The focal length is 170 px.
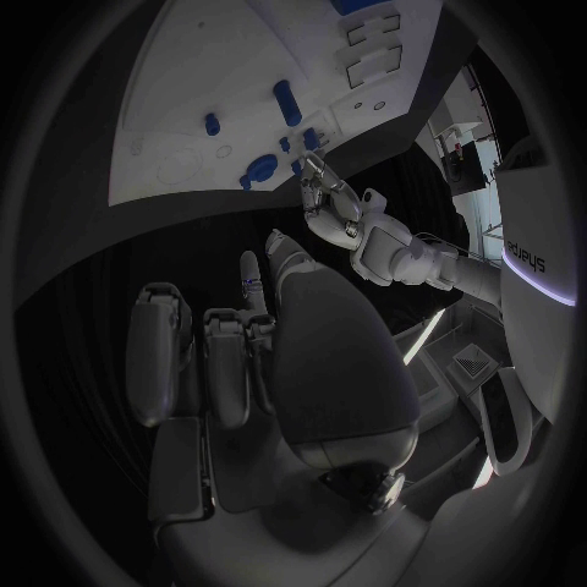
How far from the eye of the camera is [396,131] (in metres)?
0.30

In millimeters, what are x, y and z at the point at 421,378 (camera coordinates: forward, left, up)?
(1780, -1883, -973)

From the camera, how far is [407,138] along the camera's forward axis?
365 mm

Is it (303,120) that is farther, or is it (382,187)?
(382,187)

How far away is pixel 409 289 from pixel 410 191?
61.2 cm

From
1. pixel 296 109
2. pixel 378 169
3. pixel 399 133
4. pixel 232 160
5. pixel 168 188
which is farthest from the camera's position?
pixel 378 169

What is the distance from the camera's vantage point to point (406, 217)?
1.02m

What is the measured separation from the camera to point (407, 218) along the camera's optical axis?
40.20 inches

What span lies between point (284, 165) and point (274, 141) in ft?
0.37

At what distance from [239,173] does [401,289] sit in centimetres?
125.7

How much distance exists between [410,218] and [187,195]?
139.9cm

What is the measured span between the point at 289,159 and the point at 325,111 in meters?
0.13

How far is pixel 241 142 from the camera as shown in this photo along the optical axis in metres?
0.19

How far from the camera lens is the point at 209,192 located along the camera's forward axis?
27.6 cm

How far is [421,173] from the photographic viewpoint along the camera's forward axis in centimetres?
91.7

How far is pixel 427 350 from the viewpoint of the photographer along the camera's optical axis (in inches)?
78.27

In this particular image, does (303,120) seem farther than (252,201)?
No

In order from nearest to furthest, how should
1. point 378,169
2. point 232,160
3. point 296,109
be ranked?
point 296,109, point 232,160, point 378,169

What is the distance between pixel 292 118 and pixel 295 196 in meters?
0.55

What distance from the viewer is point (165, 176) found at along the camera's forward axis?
6.37 inches

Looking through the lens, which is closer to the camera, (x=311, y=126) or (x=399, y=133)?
(x=311, y=126)

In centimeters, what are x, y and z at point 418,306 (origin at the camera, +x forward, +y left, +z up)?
(110.4, -106.5, -8.5)

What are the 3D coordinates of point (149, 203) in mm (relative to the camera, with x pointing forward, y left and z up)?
(186, 217, 112)
